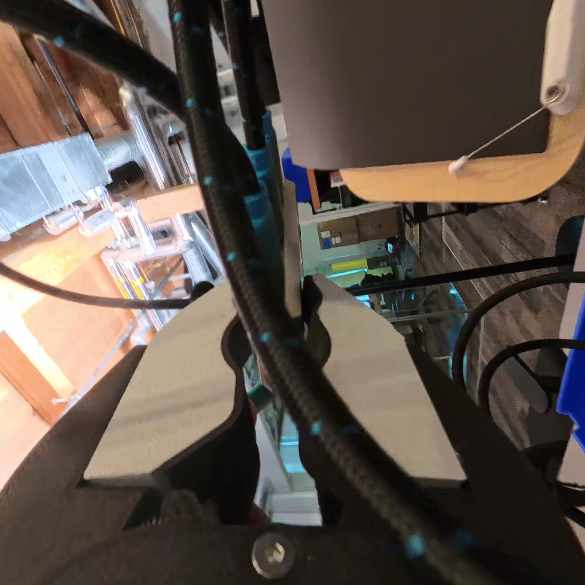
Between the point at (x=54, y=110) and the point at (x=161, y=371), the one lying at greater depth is the point at (x=54, y=110).
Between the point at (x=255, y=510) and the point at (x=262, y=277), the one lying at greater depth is the point at (x=255, y=510).
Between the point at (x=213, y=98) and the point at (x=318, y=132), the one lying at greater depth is the point at (x=318, y=132).
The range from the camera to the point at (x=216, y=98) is 6.4 centimetres.
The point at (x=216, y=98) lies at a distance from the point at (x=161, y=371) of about 5.9 centimetres.
